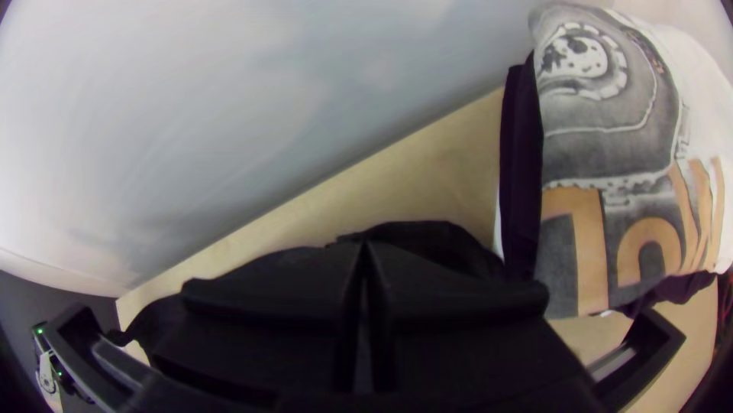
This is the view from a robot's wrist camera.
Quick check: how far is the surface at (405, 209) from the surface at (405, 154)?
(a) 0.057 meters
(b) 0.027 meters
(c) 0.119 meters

a

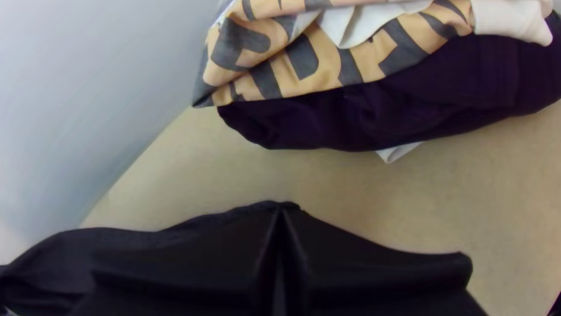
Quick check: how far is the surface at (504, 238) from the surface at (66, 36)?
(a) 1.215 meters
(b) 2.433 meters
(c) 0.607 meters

c

